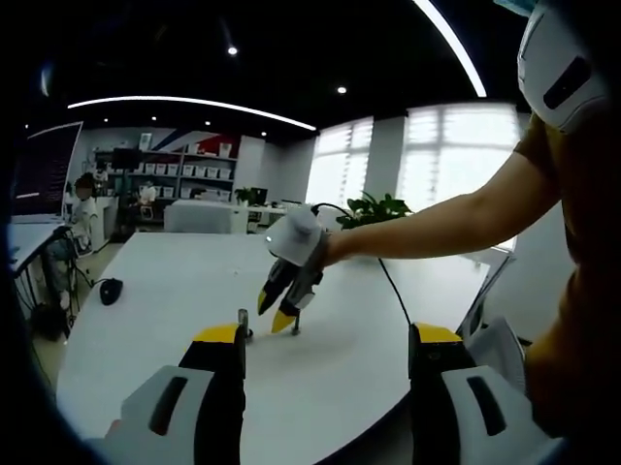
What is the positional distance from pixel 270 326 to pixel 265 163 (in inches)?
217.51

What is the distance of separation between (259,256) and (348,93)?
3.464 metres

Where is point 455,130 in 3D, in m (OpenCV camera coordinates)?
(1.740, -1.394, 1.964)

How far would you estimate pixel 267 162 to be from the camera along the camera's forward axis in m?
5.281

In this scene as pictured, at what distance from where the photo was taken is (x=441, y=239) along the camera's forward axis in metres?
0.262

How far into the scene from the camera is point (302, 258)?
277 mm

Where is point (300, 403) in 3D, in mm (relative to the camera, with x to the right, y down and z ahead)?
(-29, 235, 221)

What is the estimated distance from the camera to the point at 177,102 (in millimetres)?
3057

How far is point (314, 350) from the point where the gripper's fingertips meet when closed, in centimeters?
28.2

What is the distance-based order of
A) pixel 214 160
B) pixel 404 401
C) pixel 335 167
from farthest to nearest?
pixel 214 160
pixel 335 167
pixel 404 401

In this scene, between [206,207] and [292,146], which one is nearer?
[206,207]

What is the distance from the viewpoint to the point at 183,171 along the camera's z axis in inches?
150.04

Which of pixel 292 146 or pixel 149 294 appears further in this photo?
pixel 292 146

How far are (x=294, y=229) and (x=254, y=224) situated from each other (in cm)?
358.4

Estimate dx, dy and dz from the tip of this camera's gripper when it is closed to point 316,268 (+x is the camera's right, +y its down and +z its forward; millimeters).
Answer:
(-9, -13, 186)

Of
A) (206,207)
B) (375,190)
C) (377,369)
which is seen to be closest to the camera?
(377,369)

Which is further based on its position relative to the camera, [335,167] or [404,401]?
[335,167]

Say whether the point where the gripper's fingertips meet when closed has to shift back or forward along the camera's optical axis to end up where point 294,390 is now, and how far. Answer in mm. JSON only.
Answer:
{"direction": "forward", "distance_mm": 128}

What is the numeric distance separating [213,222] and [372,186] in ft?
8.349

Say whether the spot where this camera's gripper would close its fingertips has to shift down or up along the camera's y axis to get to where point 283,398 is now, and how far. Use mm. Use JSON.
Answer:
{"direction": "down", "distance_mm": 172}

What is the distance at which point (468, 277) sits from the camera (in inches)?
40.05

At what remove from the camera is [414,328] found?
3.74 inches

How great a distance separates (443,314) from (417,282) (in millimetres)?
295

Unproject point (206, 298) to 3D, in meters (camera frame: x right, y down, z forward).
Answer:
(-0.285, 0.152, 0.439)

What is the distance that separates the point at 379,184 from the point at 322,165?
1.720 metres

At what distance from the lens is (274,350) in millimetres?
329

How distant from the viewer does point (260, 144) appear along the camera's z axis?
5.050 meters
